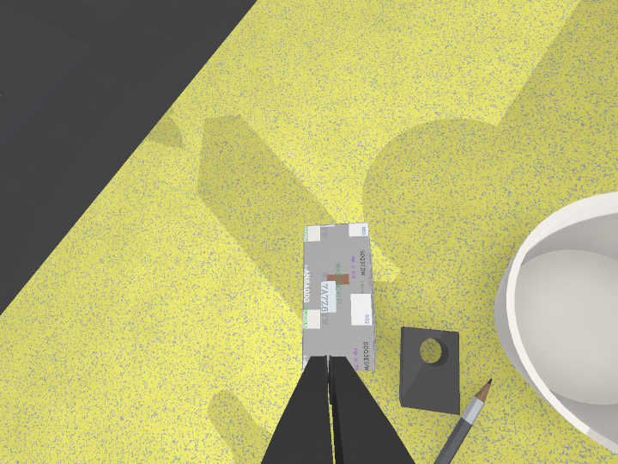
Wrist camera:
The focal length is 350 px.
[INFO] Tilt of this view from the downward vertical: 20°
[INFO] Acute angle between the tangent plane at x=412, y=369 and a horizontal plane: 0°
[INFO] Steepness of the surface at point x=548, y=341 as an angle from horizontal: 0°
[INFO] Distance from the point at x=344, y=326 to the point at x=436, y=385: 0.12 m
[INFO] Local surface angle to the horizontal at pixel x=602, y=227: 78°
